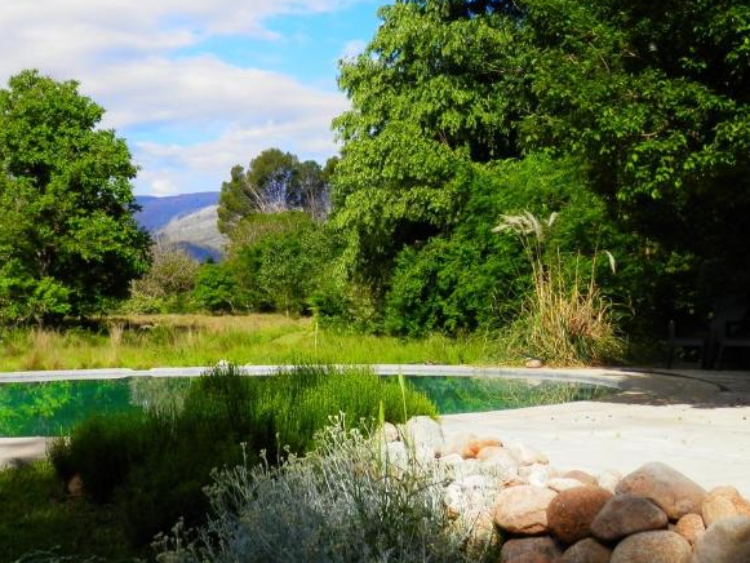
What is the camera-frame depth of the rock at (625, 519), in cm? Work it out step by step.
Edges: (590, 532), (663, 510)
Real size across the line of sight ≈ 24.9 cm
Apparent size = √((663 - 590)² + (532 - 510)²) = 76 px
Focal length ≈ 900 px
Depth = focal length · real size / apparent size = 900 · 24.9 / 76 = 294.9 cm
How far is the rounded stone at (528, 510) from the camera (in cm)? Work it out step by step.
Edges: (492, 510), (549, 510)
Real size across the line of sight ≈ 20.5 cm
Apparent size = 549 - 492 = 57 px
Depth = focal length · real size / apparent size = 900 · 20.5 / 57 = 323.7 cm
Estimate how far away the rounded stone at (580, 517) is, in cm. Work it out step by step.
Edges: (550, 500), (608, 500)
Real size across the line of sight ≈ 20.1 cm
Apparent size = 608 - 550 = 58 px
Depth = focal length · real size / apparent size = 900 · 20.1 / 58 = 311.9 cm
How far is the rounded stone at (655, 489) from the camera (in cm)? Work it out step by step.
Edges: (624, 476), (699, 511)
Real size across the line of sight ≈ 28.5 cm
Apparent size = √((699 - 624)² + (511 - 476)²) = 83 px
Depth = focal length · real size / apparent size = 900 · 28.5 / 83 = 309.0 cm
